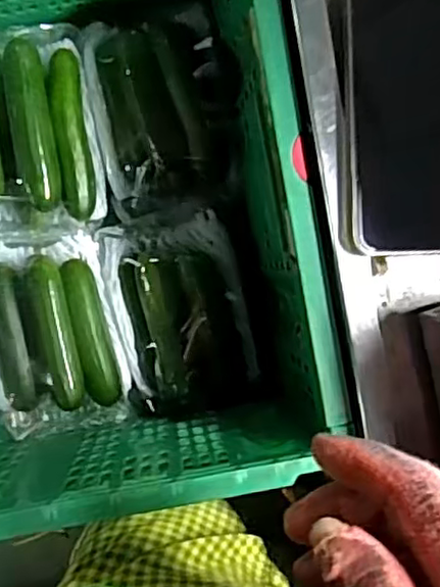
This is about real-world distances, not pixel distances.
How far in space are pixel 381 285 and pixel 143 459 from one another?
0.676 ft

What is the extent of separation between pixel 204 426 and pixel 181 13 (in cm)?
35.4

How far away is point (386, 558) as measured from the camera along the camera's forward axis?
229mm

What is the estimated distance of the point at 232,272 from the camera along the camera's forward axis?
23.10 inches

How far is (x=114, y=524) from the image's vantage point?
0.48 m

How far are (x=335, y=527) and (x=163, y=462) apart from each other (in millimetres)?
245

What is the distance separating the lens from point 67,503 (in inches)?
16.15

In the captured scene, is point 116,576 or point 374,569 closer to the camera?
point 374,569

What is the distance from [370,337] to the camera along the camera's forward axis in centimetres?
40.5

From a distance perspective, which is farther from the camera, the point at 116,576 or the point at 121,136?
the point at 121,136

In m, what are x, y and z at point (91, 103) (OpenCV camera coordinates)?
(-0.111, -0.164, 0.577)

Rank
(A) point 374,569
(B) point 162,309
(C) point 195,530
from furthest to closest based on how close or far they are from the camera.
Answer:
(B) point 162,309
(C) point 195,530
(A) point 374,569

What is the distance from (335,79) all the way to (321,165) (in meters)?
0.05

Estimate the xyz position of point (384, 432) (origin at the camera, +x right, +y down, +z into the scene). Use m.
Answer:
(0.099, 0.084, 0.410)

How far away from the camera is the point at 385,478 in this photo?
24.5 cm

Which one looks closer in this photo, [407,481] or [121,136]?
[407,481]

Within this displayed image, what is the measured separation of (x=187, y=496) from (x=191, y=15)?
15.94 inches

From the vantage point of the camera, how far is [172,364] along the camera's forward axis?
56.2cm

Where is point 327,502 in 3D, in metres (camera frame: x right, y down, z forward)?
(0.044, 0.086, 0.275)

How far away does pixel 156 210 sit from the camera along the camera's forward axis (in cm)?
58.3

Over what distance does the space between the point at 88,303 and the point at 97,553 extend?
0.21 m

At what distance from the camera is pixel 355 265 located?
1.321 feet

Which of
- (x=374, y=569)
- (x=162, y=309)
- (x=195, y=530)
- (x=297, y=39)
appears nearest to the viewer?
(x=374, y=569)
